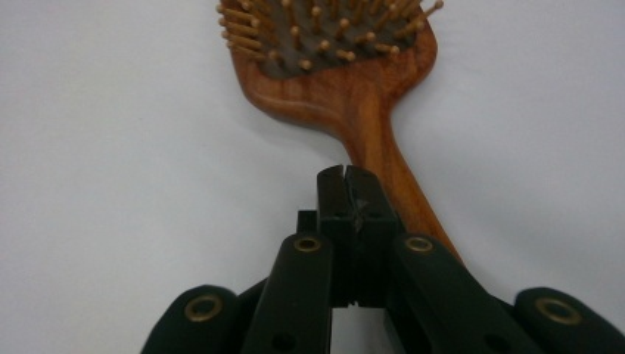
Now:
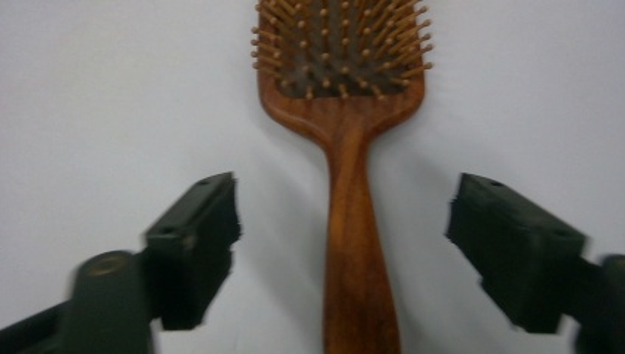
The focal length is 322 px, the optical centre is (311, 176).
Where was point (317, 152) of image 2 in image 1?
[327, 141]
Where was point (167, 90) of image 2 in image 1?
[126, 110]
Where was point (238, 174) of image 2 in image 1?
[234, 189]
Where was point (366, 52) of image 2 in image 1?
[358, 10]
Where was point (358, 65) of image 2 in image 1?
[354, 23]
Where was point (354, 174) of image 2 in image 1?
[384, 150]
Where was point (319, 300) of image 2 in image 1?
[380, 326]
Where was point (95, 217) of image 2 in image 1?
[50, 287]
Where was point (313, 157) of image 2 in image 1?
[323, 148]
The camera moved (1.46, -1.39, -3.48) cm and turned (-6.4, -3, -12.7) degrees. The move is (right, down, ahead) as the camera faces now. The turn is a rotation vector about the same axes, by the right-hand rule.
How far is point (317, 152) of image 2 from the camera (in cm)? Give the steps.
In image 1: (327, 141)
Lens distortion: small
Without the rotation = (327, 141) rotated by (6.4, 3, 12.7) degrees = (356, 110)
Disparity in y = 110 - 152 = -42 px
Pixels from centre = 110 - 176 = -66 px
Depth = (focal length * move down - pixels from centre * move ahead) / disparity = (322 * (-1.39) - (-66) * (-3.48)) / (-42) = (-447.58 - 229.68) / (-42) = -677.26 / (-42) = 16.1 cm
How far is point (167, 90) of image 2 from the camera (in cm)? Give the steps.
In image 1: (126, 110)
Lens distortion: small
Without the rotation = (126, 110) rotated by (6.4, 3, 12.7) degrees = (164, 36)
Disparity in y = 36 - 90 = -54 px
Pixels from centre = 36 - 176 = -140 px
Depth = (focal length * move down - pixels from centre * move ahead) / disparity = (322 * (-1.39) - (-140) * (-3.48)) / (-54) = (-447.58 - 487.2) / (-54) = -934.78 / (-54) = 17.3 cm
